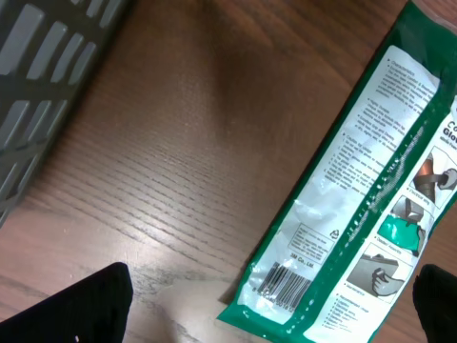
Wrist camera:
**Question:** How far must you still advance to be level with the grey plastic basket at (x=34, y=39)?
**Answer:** 2.1 in

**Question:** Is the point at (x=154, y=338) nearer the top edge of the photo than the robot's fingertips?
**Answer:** no

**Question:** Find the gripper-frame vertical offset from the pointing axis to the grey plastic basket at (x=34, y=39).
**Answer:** up by 2.6 in

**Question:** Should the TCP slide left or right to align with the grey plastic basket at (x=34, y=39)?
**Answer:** left

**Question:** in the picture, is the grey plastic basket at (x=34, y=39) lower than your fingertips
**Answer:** no

